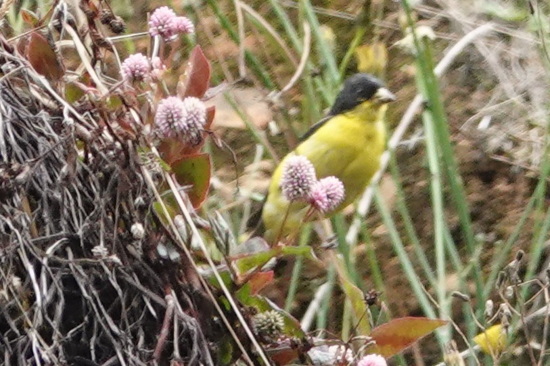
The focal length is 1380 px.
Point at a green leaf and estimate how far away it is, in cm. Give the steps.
Pixel: (270, 254)
Opposite edges: (235, 264), (311, 249)
Size in the image = √((311 − 235)² + (264 − 249)²) = 77 px
Physical size ≈ 2.6 cm
Depth = focal length × physical size / size in the image = 1380 × 2.6 / 77 = 46.6 cm
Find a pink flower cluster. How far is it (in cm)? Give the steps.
Pixel: (310, 185)
Opposite edges: (283, 168), (340, 203)
Size in the image = √((340 − 283)² + (203 − 168)²) = 67 px
Physical size ≈ 2.3 cm
Depth = focal length × physical size / size in the image = 1380 × 2.3 / 67 = 47.4 cm
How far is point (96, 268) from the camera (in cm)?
46.2
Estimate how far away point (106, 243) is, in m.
0.464
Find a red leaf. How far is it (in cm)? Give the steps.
Pixel: (402, 333)
Opposite edges: (375, 346), (446, 321)
Size in the image = √((446 − 375)² + (346 − 321)²) = 75 px
Physical size ≈ 2.6 cm
Depth = focal length × physical size / size in the image = 1380 × 2.6 / 75 = 47.8 cm
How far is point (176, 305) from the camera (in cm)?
46.3
